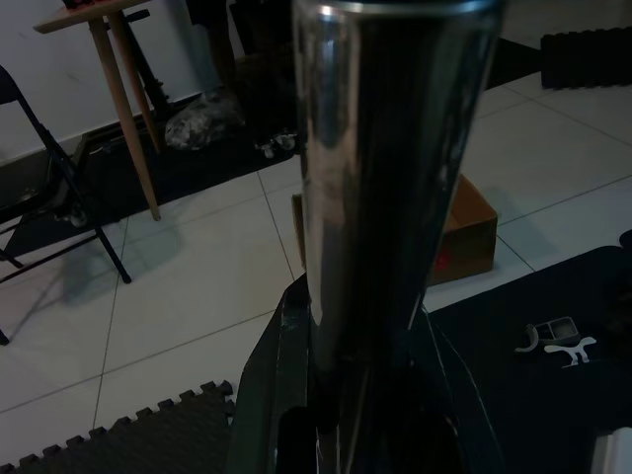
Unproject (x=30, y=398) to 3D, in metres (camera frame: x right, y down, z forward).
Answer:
(-0.761, 0.417, 1.032)

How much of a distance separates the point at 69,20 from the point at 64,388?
999 mm

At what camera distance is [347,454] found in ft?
0.246

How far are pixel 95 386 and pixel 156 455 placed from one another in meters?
0.306

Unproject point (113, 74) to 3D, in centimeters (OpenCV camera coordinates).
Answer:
(-66.9, -52.8, 126.6)

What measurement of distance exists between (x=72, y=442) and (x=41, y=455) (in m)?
0.080

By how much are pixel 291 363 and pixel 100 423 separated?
1.091 m

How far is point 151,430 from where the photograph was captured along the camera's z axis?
874 millimetres

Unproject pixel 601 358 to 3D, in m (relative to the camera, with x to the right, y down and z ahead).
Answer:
(0.554, 0.237, 0.782)

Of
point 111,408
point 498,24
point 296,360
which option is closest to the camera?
point 498,24

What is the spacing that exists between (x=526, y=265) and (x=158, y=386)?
0.953 meters

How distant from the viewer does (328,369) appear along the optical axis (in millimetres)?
63

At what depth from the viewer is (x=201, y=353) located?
1014 mm

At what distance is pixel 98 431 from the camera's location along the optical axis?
90.5cm

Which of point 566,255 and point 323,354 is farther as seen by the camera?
point 566,255

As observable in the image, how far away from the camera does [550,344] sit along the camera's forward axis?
81.3cm

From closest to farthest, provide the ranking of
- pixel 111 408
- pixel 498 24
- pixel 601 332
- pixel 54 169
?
pixel 498 24 < pixel 601 332 < pixel 111 408 < pixel 54 169

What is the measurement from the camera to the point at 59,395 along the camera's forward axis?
101.8 centimetres

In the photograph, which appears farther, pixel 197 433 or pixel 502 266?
pixel 502 266

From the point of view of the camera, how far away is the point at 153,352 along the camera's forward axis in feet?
3.453

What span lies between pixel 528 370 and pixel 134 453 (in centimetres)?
83.9

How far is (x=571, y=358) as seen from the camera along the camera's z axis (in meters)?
0.791

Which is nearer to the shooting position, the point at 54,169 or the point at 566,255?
the point at 566,255
